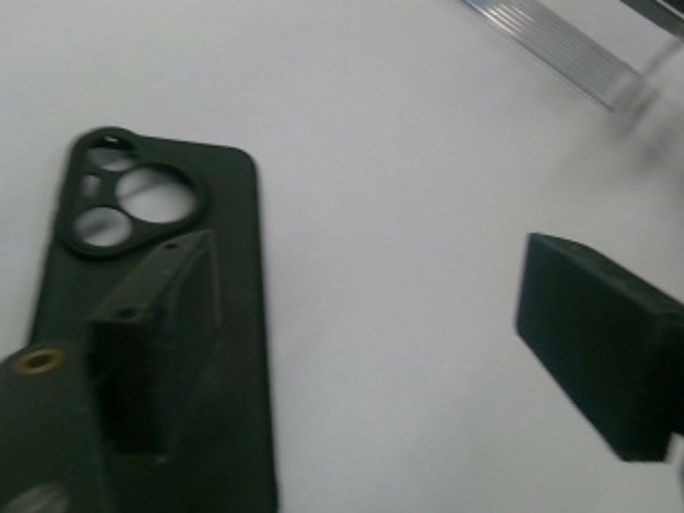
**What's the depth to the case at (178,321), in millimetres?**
81 mm

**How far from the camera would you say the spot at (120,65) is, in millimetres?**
225 mm

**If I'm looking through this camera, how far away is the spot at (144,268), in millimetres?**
85 mm

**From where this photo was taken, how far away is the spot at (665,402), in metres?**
0.074 m

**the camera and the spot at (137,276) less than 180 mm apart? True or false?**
true

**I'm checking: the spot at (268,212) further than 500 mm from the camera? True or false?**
false

